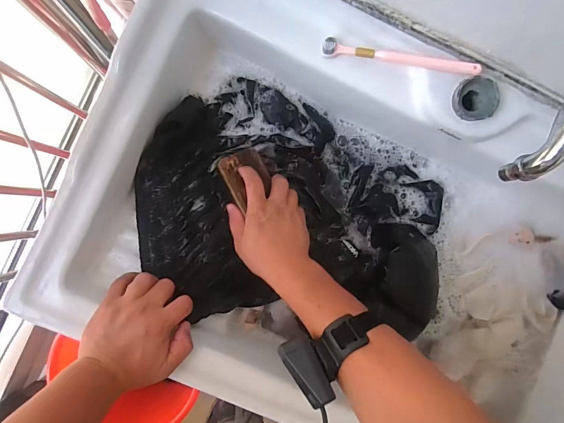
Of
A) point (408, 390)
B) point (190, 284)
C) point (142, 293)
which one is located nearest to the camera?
point (408, 390)

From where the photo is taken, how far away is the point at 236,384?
464 mm

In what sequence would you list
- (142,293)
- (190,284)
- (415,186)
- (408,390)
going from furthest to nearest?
(415,186)
(190,284)
(142,293)
(408,390)

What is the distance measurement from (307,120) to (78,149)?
0.306 m

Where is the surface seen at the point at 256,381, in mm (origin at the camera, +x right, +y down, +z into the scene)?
(-34, 221, 473)

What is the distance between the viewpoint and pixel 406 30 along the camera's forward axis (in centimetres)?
43.9

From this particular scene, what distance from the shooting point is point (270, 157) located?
56.3cm

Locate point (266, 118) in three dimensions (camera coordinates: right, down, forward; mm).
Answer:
(-24, -140, 548)

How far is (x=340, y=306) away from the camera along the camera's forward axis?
1.286ft

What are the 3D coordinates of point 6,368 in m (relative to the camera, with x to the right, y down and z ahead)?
(-0.786, 0.447, 1.037)

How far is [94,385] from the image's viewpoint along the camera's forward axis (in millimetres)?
357

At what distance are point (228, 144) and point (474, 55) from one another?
340mm

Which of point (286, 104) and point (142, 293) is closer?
point (142, 293)

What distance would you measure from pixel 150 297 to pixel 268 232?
0.526ft

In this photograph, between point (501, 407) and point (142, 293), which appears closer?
point (142, 293)

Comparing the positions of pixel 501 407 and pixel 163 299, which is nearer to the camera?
pixel 163 299

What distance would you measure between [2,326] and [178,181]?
33.20 inches

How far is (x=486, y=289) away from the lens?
583 millimetres

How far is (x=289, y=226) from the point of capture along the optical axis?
46.3 cm

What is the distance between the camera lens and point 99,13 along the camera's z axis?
2.550ft

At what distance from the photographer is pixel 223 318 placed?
0.508m

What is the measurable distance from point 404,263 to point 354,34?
12.40 inches

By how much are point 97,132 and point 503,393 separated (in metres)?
0.714
